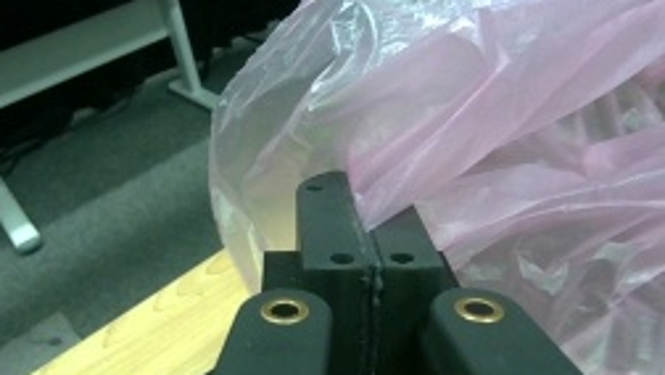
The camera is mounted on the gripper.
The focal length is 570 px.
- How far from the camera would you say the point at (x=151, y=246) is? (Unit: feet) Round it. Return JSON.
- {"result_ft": 5}
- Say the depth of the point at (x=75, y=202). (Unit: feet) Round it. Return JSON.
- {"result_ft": 5}
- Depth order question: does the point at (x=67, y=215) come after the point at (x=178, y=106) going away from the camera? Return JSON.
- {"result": false}
